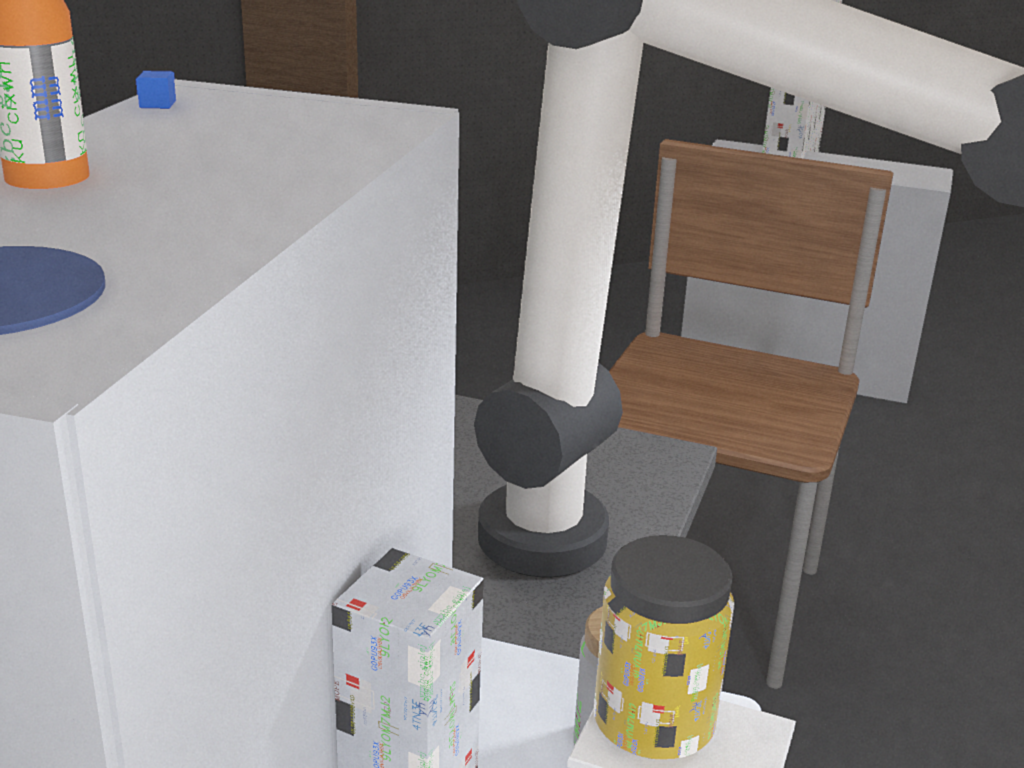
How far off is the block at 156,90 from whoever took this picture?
approximately 84.9cm
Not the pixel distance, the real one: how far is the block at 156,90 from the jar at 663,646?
approximately 51.8cm
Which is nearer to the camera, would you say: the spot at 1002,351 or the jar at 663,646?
the jar at 663,646
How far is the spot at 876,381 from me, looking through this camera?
approximately 319.0cm
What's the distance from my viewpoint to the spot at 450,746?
approximately 80.7cm
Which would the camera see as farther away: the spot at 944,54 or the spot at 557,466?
the spot at 557,466
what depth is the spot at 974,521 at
approximately 269.2cm
